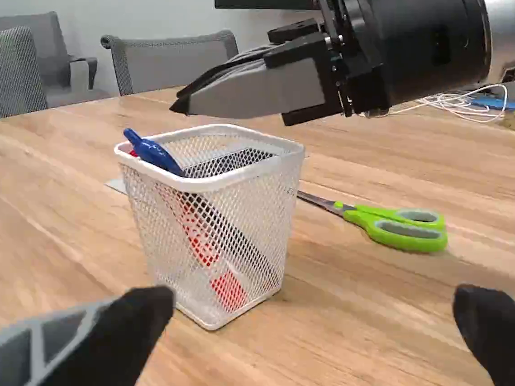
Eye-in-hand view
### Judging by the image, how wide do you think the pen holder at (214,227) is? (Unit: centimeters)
10.6

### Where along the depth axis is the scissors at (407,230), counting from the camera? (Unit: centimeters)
39.6

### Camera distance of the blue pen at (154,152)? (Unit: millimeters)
247

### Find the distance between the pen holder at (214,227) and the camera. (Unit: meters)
0.245

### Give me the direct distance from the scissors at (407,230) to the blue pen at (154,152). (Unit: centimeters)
23.8

